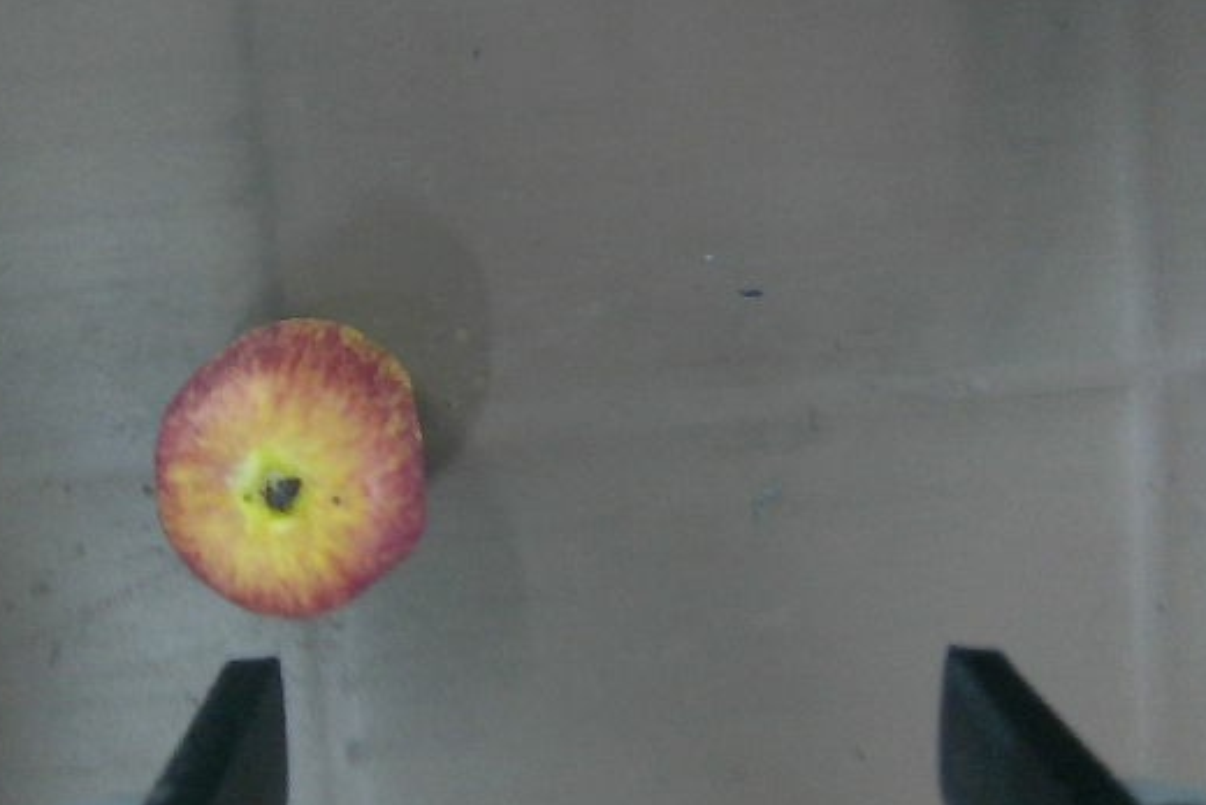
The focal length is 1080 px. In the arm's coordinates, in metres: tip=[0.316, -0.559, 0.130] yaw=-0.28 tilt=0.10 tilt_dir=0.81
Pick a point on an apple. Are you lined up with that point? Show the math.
Apple: pixel (293, 441)
Going straight down, the gripper lands at: (550, 493)
Offset right in the image ≈ -0.060 m
Offset up in the image ≈ 0.025 m
Image right, in the arm's axes = (cos(yaw), sin(yaw)) = (cos(-0.28), sin(-0.28)) = (0.961, -0.276)
Image up, in the arm's axes = (-sin(yaw), cos(yaw)) = (0.276, 0.961)
Move = offset right × image right + offset up × image up = -0.060 × (0.961, -0.276) + 0.025 × (0.276, 0.961) = (-0.051, 0.041) m
New position = tip + move = (0.316, -0.559) + (-0.051, 0.041) = (0.265, -0.518) m
Length of the move = √((-0.051)² + 0.041²) = 0.065 m
Lined up (within 0.02 m)? 0.065 ≥ 0.02, so no
